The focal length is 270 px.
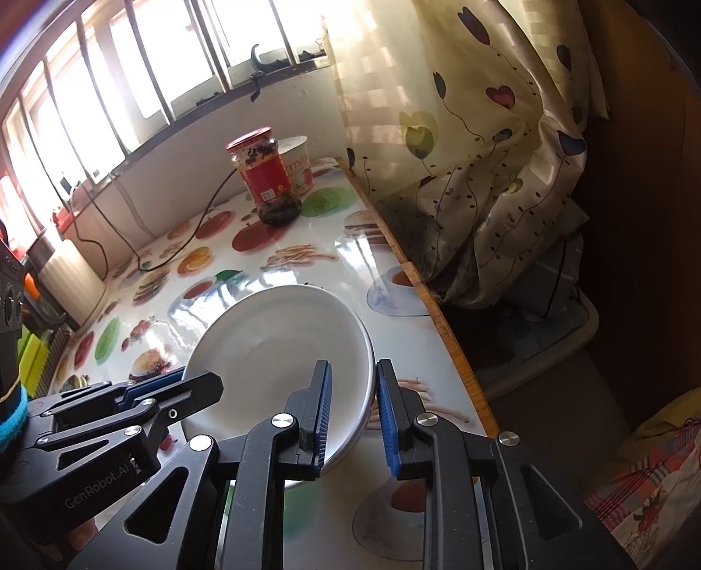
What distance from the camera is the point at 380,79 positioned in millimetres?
293

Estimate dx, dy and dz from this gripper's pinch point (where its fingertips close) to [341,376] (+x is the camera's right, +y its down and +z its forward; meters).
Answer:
(-0.006, 0.004, 0.005)

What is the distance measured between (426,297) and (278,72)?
51.4 cm

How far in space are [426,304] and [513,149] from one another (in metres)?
0.322

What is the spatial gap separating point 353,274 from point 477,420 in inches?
6.61

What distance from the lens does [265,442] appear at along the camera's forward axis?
0.217 ft

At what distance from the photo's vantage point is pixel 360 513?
0.123m

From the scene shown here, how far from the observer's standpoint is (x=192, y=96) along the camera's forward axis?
390 mm

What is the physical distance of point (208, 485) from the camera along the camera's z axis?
4.9 cm

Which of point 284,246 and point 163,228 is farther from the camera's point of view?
point 163,228

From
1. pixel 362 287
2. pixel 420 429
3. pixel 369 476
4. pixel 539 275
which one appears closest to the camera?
pixel 420 429

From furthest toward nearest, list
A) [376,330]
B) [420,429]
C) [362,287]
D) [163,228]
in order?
[163,228] > [362,287] > [376,330] > [420,429]

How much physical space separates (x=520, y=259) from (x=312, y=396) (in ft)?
1.293

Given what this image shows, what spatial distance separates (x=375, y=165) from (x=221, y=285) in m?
0.313

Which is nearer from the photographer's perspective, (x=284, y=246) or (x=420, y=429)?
(x=420, y=429)

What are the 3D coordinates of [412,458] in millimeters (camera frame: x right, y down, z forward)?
(17, 45, 65)

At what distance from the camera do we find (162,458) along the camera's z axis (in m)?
0.168

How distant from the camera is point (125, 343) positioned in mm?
294

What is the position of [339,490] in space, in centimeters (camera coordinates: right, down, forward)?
(-0.7, 11.9, 13.6)

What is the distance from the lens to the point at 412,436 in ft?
0.241

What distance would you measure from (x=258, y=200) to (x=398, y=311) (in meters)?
0.251

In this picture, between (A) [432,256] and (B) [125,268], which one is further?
(B) [125,268]

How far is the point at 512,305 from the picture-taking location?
49.3 cm

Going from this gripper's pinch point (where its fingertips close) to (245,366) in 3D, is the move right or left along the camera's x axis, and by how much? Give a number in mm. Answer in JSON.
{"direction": "left", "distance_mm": 66}

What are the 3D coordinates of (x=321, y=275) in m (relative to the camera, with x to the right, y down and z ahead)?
(-0.028, -0.023, 0.268)

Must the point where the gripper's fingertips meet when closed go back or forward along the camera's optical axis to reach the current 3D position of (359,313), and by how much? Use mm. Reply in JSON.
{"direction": "forward", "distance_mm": 93}

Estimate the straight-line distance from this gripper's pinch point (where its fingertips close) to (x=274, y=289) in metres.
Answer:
0.066
